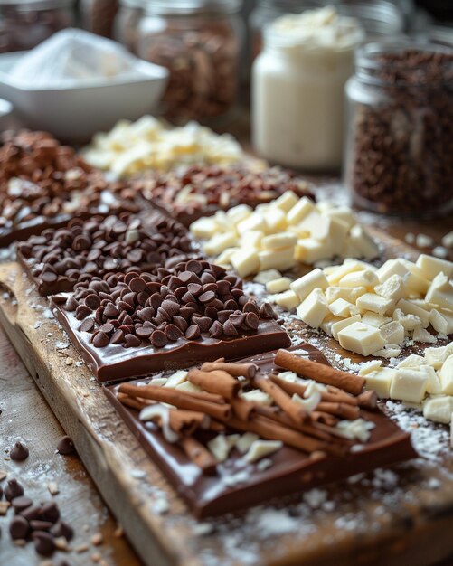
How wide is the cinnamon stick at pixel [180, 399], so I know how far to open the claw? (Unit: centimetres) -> 0.8 cm.
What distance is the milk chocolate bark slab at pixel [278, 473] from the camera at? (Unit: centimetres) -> 48.9 cm.
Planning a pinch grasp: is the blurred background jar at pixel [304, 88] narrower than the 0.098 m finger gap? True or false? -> True.
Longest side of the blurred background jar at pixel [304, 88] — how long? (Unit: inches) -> 4.5 in.
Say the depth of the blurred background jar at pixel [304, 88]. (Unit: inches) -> 33.4 in.
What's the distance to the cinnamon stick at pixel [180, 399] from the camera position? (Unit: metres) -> 0.517 m.
